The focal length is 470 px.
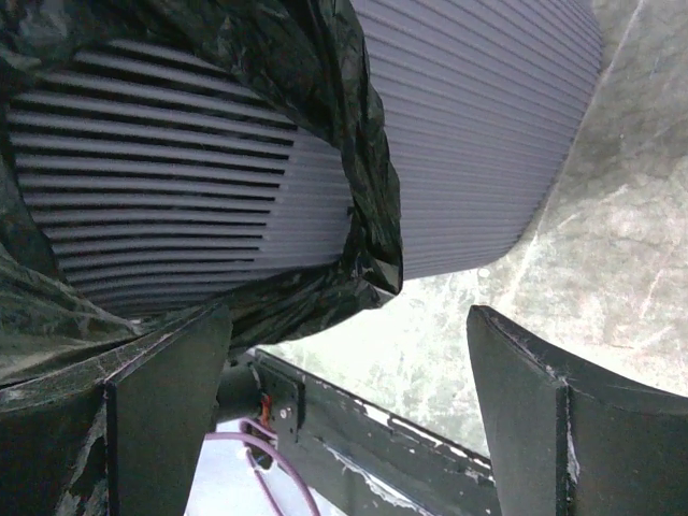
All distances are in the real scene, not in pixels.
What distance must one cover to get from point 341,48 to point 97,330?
0.324 feet

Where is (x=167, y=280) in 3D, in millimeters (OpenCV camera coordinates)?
(-54, 7, 146)

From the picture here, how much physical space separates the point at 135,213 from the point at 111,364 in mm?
50

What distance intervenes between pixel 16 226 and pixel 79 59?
0.132ft

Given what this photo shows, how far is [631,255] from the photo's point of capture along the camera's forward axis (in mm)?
254

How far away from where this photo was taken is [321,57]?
124 mm

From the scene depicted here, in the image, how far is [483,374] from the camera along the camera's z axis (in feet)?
0.419

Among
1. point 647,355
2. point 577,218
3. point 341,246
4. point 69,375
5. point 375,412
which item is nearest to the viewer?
point 69,375

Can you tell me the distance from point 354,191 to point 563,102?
15.7 centimetres

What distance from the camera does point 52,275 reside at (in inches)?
4.67

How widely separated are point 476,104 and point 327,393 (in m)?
0.366

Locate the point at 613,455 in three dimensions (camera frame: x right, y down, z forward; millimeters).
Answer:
(36, 27, 61)

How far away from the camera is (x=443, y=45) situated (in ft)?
0.546

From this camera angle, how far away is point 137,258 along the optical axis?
0.136 m

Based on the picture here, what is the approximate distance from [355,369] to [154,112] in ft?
1.206

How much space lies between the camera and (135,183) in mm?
126

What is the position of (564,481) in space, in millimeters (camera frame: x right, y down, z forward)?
(37, 37, 76)

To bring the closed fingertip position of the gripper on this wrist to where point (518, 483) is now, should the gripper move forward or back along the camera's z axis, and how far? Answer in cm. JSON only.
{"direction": "back", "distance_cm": 5.1}

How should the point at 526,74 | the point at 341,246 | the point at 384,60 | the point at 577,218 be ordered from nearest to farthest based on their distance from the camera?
the point at 384,60, the point at 341,246, the point at 526,74, the point at 577,218

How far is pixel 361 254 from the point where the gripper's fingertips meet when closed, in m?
0.029

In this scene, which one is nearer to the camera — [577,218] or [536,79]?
[536,79]

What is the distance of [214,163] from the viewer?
0.450 ft

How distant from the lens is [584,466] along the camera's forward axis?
6.9 centimetres

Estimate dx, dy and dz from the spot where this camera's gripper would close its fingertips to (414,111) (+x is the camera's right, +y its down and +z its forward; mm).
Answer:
(25, -73, 24)

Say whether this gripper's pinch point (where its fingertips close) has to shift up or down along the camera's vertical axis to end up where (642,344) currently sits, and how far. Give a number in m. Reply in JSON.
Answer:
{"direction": "down", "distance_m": 0.030}

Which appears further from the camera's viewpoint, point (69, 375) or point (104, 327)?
point (104, 327)
